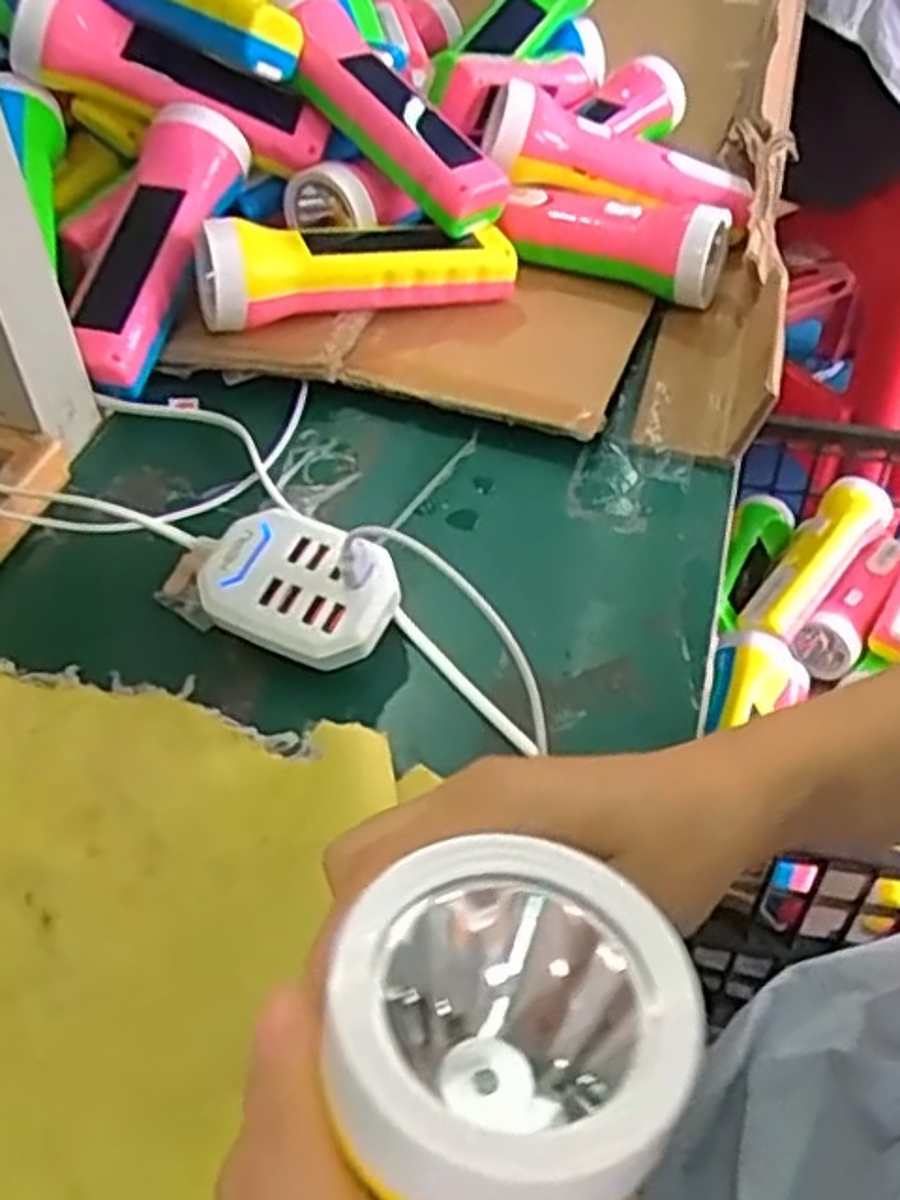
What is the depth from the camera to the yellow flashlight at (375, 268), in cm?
54.2
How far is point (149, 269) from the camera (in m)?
0.506
